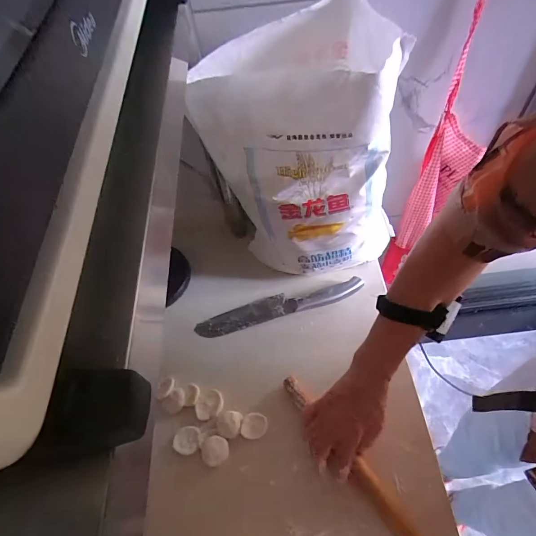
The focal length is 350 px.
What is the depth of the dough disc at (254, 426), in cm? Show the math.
Opposite edges: (240, 426), (268, 426)
Actual size: about 4.0 cm
Size in the image = 268 - 240 = 28 px
Distance from the camera = focal length * actual size / size in the image = 350 * 4.0 / 28 = 50.0 cm
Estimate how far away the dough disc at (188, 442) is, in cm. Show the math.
Opposite edges: (187, 425), (187, 456)
Actual size: about 4.3 cm
Size in the image = 456 - 425 = 31 px
Distance from the camera = focal length * actual size / size in the image = 350 * 4.3 / 31 = 48.5 cm
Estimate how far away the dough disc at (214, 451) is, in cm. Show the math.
Opposite edges: (214, 434), (214, 467)
Actual size: about 4.7 cm
Size in the image = 467 - 434 = 33 px
Distance from the camera = focal length * actual size / size in the image = 350 * 4.7 / 33 = 49.8 cm
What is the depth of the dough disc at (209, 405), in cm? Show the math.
Opposite edges: (209, 390), (209, 420)
Actual size: about 4.6 cm
Size in the image = 420 - 390 = 30 px
Distance from the camera = focal length * actual size / size in the image = 350 * 4.6 / 30 = 53.7 cm
